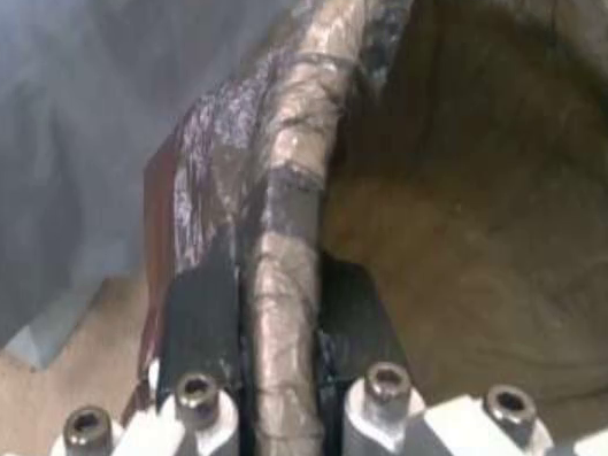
what is distance of the spot at (108,20) to the camera about 37.8 cm
hey which is further back, the spot at (35,214) or the spot at (124,295) the spot at (124,295)
How far does the spot at (390,22) lie from the point of view of this shot? about 16.0 cm
what is distance between the spot at (390,22) and the spot at (108,20) about 27.8 cm
